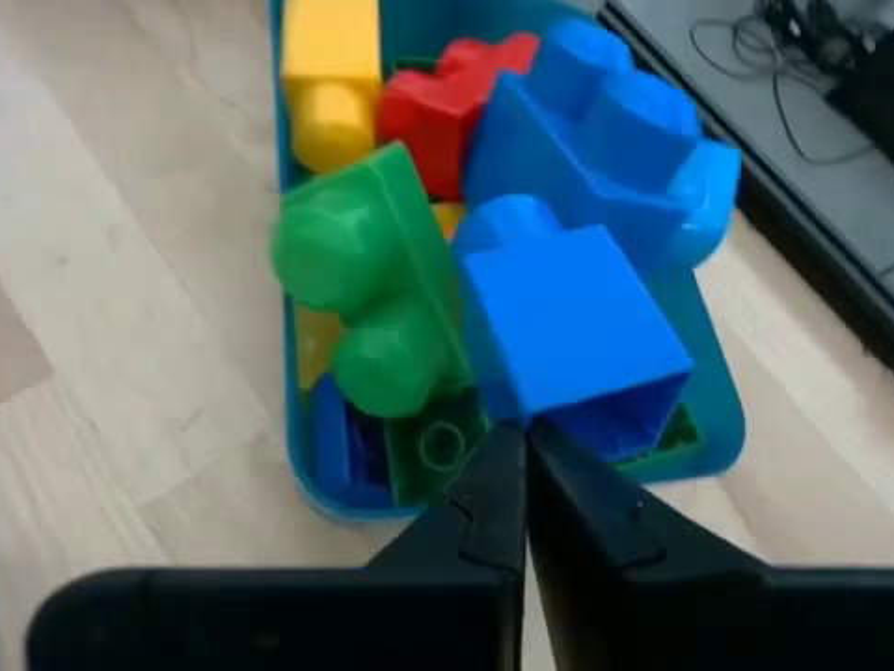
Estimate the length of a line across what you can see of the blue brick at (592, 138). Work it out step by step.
Physical span ≈ 7.3 cm
Edges: (491, 99), (734, 194)
Span in pixels = √((734 − 491)² + (194 − 99)²) = 261 px
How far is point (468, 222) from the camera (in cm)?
13.5
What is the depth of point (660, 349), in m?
0.10
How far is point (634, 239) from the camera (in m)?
0.15
